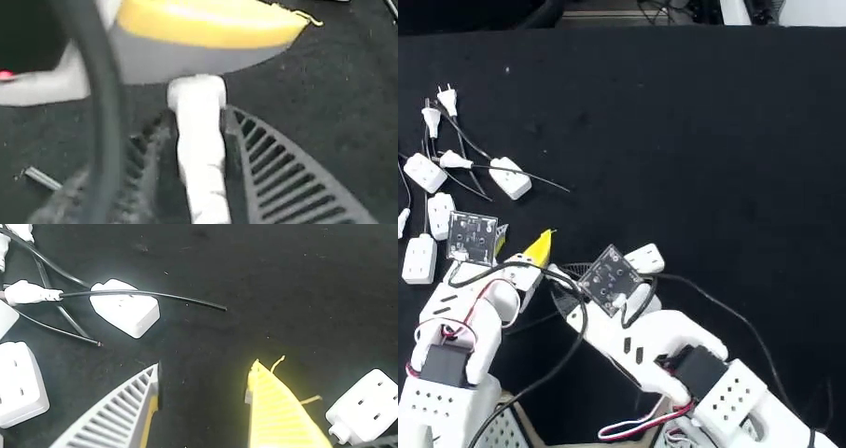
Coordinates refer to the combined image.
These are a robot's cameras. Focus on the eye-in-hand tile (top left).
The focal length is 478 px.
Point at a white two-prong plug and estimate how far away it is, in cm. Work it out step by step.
Location: (199, 150)
Endpoints: (178, 163), (225, 162)
Size in pixels = sqrt((225 - 178)^2 + (163 - 162)^2) = 47 px
Actual size ≈ 1.1 cm
Distance = focal length * actual size / size in pixels = 478 * 1.1 / 47 = 11.2 cm
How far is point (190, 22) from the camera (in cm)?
11.4
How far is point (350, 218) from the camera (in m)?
0.085
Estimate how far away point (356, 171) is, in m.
0.207
